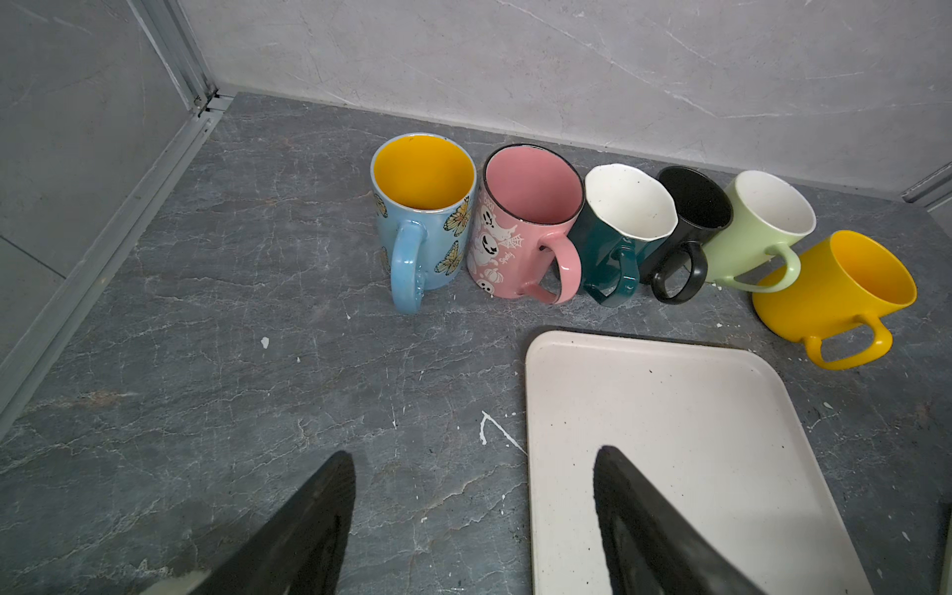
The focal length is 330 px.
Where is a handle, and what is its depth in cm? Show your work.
Pixel: (411, 234)
Endpoints: (405, 313), (409, 221)
Size in pixels = √((409 − 405)² + (313 − 221)²) = 92 px
Physical size ≈ 7.0 cm
Depth = focal length × physical size ÷ size in pixels = 330 × 7.0 ÷ 92 = 25.1 cm
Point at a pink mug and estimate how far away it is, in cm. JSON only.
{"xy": [530, 203], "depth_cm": 33.1}
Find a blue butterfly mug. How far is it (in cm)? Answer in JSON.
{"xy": [421, 168], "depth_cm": 30.3}
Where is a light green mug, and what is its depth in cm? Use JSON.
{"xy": [748, 238], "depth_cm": 33.5}
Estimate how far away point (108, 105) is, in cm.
36.6
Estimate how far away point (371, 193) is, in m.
0.40
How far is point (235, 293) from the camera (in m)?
0.31
